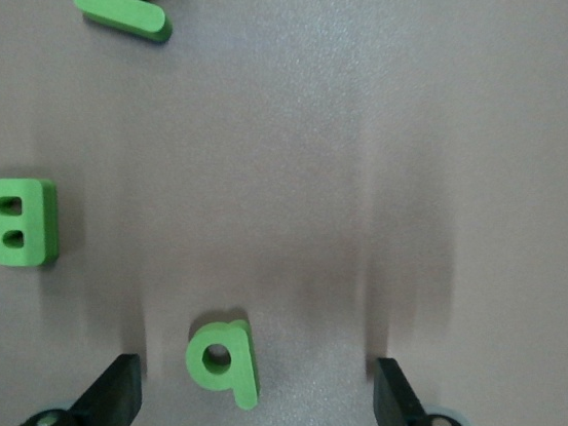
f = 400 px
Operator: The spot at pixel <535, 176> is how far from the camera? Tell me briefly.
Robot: Estimated at 14.8 cm.
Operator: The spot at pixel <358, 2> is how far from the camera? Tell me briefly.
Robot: Estimated at 14.3 cm.
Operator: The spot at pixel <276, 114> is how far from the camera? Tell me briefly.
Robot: Estimated at 14.6 cm.
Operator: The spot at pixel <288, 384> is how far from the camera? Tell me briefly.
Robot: Estimated at 15.4 cm.
